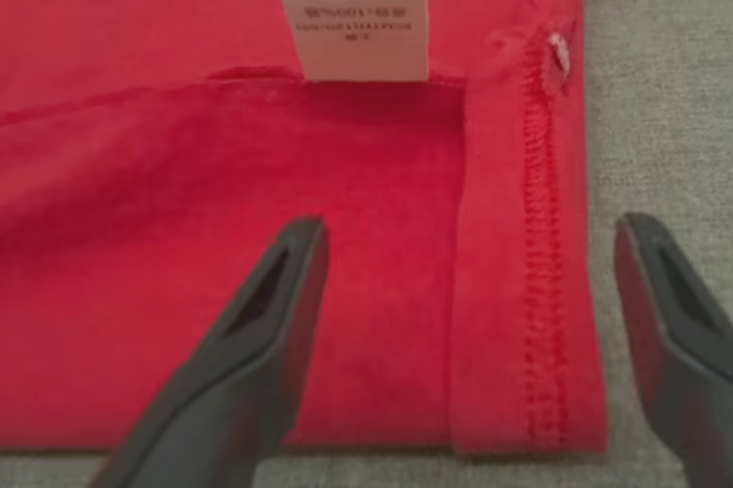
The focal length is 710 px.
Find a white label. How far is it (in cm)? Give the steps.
Location: (356, 26)
Opposite edges: (290, 27), (428, 27)
Size in the image = 428 - 290 = 138 px
Actual size ~ 2.5 cm
Distance from the camera = focal length * actual size / size in the image = 710 * 2.5 / 138 = 12.9 cm
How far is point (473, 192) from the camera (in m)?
0.122
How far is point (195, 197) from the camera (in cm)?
14.2
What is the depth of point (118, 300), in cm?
13.3
